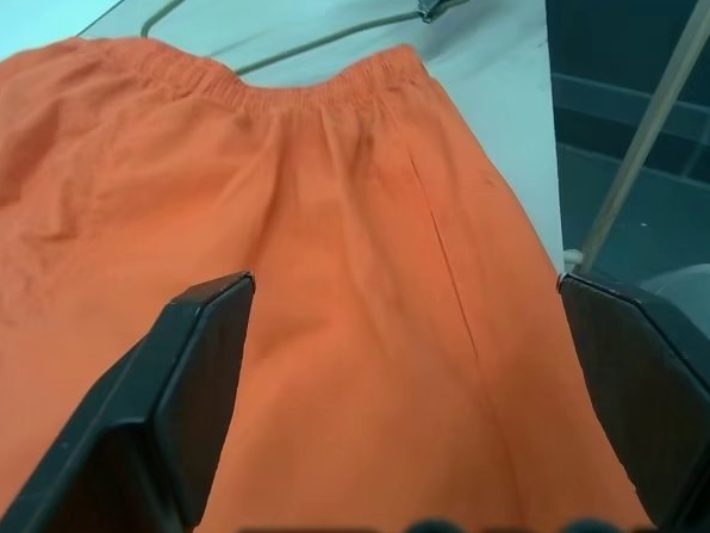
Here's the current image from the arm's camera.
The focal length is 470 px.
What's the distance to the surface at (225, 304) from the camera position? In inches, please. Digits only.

3.3

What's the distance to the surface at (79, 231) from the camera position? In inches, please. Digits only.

9.0

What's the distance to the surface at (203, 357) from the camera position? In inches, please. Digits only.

2.9

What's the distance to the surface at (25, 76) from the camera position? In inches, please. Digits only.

10.8

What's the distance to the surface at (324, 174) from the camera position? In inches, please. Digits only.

8.9

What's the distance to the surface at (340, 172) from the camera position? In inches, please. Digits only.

8.9

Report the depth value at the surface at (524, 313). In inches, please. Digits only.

6.6

